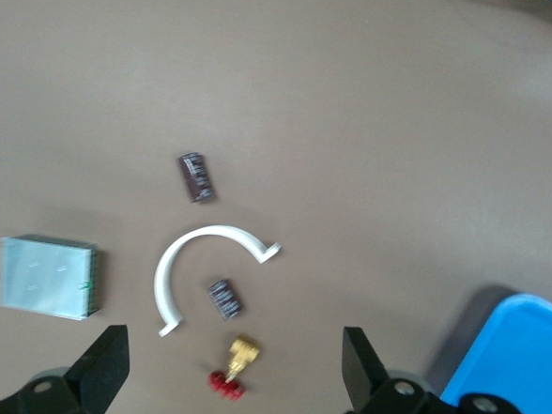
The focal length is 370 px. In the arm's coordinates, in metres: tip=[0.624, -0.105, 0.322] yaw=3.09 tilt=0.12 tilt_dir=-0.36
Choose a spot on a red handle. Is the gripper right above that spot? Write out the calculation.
Red handle: pixel (227, 386)
Where the gripper would land: (279, 242)
Gap right in the image ≈ -0.069 m
Gap up in the image ≈ -0.186 m
Image right, in the arm's axes = (cos(yaw), sin(yaw)) = (cos(3.09), sin(3.09)) = (-0.999, 0.052)
Image up, in the arm's axes = (-sin(yaw), cos(yaw)) = (-0.052, -0.999)
Move = gap right * image right + gap up * image up = -0.069 * (-0.999, 0.052) + (-0.186) * (-0.052, -0.999) = (0.079, 0.182) m
Goal = tip + move = (0.624, -0.105) + (0.079, 0.182) = (0.703, 0.077) m
Length of the move = sqrt(0.079^2 + 0.182^2) = 0.198 m
Lined up (within 0.02 m)? 0.198 >= 0.02, so no
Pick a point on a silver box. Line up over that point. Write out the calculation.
Silver box: pixel (47, 277)
Where the gripper would land: (279, 242)
Gap right in the image ≈ -0.314 m
Gap up in the image ≈ -0.043 m
Image right, in the arm's axes = (cos(yaw), sin(yaw)) = (cos(3.09), sin(3.09)) = (-0.999, 0.052)
Image up, in the arm's axes = (-sin(yaw), cos(yaw)) = (-0.052, -0.999)
Move = gap right * image right + gap up * image up = -0.314 * (-0.999, 0.052) + (-0.043) * (-0.052, -0.999) = (0.316, 0.027) m
Goal = tip + move = (0.624, -0.105) + (0.316, 0.027) = (0.940, -0.078) m
Length of the move = sqrt(0.316^2 + 0.027^2) = 0.317 m
Lined up already (within 0.02 m)? 0.317 >= 0.02, so no
